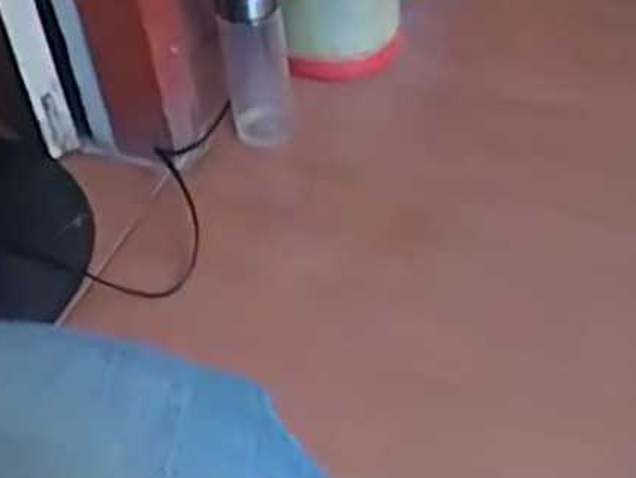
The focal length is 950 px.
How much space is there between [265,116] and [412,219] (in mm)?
199

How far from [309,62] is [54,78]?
28.0 cm

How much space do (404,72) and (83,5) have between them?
34.4 cm

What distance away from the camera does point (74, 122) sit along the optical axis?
3.313ft

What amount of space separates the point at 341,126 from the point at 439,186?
134 mm

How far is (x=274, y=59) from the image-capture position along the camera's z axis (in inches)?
39.64

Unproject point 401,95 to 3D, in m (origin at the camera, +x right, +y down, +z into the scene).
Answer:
(0.091, -0.156, 1.023)

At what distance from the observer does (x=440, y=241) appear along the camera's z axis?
100.1cm

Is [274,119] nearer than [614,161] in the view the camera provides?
No

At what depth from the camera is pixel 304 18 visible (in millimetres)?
1036

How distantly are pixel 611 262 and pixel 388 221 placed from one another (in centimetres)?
23.4

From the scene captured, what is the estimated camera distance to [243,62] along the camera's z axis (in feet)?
3.199

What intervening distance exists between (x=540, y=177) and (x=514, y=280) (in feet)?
0.369

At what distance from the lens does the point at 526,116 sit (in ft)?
3.222

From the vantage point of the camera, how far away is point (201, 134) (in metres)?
1.019

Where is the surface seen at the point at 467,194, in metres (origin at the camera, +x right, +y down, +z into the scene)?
(0.157, -0.047, 0.989)

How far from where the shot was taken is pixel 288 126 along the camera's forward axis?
3.474 ft

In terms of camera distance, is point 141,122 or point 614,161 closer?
point 614,161

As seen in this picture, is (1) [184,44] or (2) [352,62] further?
(2) [352,62]

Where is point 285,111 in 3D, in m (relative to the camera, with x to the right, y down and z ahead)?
(-0.037, -0.142, 1.060)

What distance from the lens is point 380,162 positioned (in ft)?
3.260
